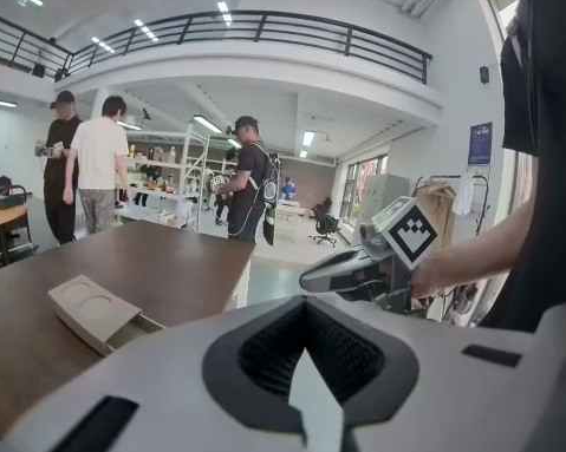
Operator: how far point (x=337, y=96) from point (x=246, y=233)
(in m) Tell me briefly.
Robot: ~2.00 m
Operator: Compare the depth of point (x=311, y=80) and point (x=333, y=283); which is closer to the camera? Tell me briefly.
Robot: Point (x=333, y=283), I think.
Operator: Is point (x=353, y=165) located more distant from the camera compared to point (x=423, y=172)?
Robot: Yes
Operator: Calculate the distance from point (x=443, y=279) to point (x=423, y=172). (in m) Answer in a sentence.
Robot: They're about 2.70 m apart.
